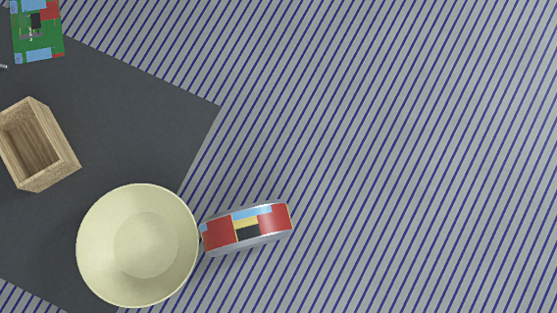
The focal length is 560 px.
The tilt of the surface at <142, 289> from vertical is 47 degrees.
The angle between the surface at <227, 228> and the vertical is 72 degrees.
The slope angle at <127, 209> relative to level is 41 degrees.
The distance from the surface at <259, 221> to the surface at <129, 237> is 0.16 m.
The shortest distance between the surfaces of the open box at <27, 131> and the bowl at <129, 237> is 0.05 m.
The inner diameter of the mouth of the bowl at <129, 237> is 0.11 m.
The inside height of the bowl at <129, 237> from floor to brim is 0.03 m.
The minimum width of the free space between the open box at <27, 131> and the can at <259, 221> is 0.15 m.
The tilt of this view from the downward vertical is 10 degrees.
